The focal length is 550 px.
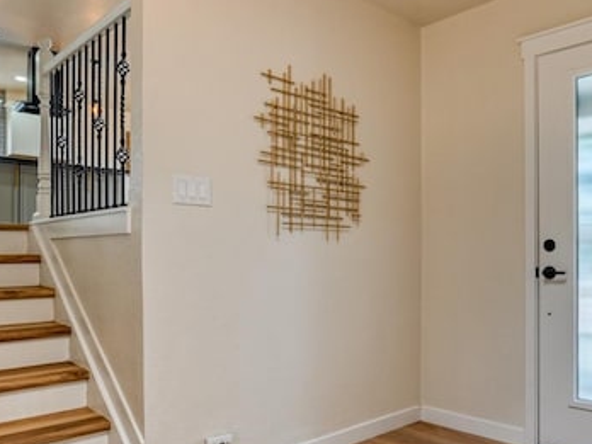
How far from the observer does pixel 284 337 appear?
273 centimetres

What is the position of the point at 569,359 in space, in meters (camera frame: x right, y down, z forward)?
(1.40, 0.70, 2.64)

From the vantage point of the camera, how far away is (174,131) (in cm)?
239

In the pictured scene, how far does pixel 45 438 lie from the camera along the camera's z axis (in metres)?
2.21

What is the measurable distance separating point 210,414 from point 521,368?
1.66 metres

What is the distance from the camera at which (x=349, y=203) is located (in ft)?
10.0

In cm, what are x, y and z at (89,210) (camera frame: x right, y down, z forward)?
(-103, -5, 288)

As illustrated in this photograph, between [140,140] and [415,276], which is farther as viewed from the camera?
[415,276]

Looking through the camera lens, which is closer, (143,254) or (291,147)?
(143,254)

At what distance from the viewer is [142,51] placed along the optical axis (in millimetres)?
2330

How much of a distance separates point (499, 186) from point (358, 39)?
115cm

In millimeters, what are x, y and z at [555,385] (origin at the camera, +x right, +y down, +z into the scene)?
(1355, 852, 2686)

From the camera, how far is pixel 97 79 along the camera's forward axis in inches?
118

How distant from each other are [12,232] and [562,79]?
10.8 ft

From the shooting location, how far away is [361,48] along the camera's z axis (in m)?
3.17

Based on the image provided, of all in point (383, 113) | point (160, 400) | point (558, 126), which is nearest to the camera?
point (160, 400)

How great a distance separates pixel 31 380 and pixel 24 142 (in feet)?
16.1

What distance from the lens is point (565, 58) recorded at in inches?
108

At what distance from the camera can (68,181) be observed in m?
3.35

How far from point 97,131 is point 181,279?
1013mm

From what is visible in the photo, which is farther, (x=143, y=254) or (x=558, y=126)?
(x=558, y=126)

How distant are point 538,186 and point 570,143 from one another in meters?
0.26

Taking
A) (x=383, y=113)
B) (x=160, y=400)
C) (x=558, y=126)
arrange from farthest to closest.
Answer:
1. (x=383, y=113)
2. (x=558, y=126)
3. (x=160, y=400)
